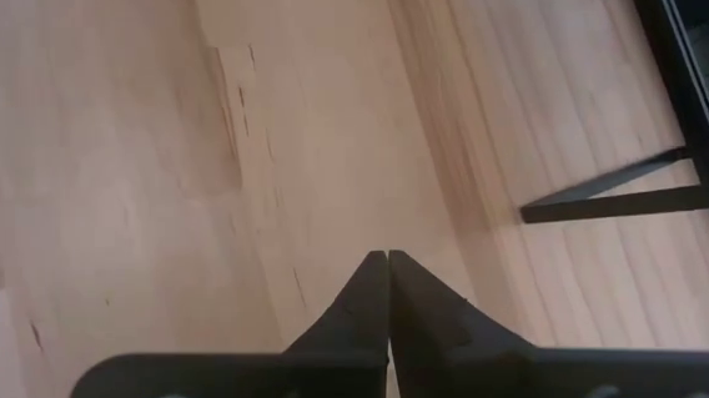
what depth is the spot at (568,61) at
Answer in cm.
31.4cm
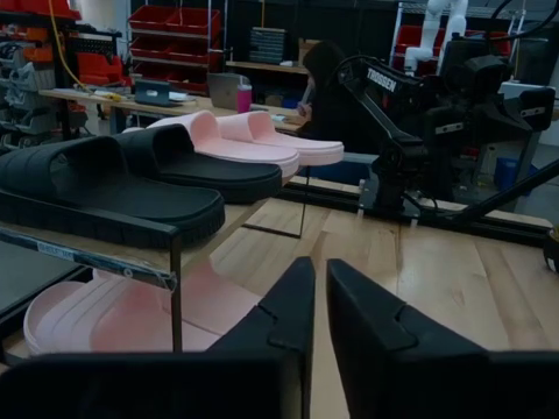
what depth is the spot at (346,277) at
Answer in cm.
9.1cm
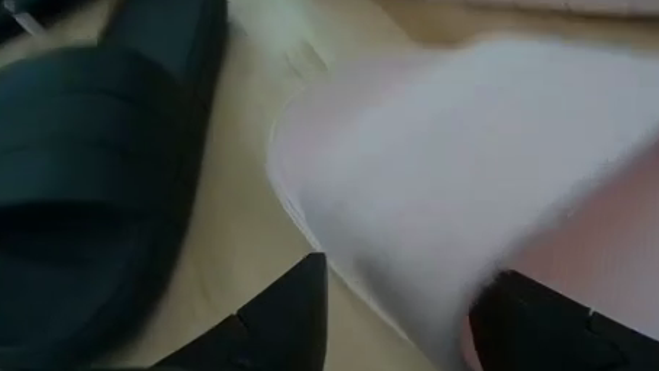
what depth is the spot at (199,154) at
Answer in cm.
23.1cm
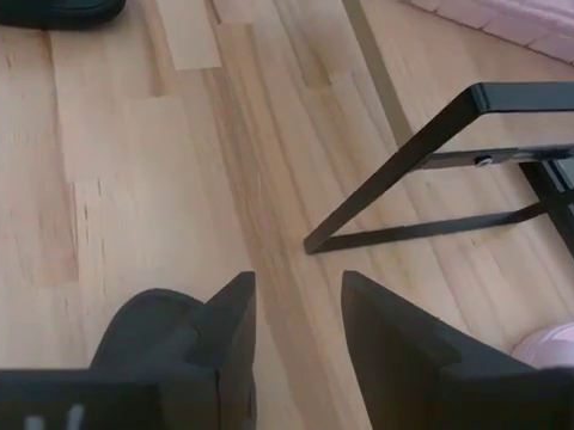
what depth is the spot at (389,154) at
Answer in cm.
34.5cm
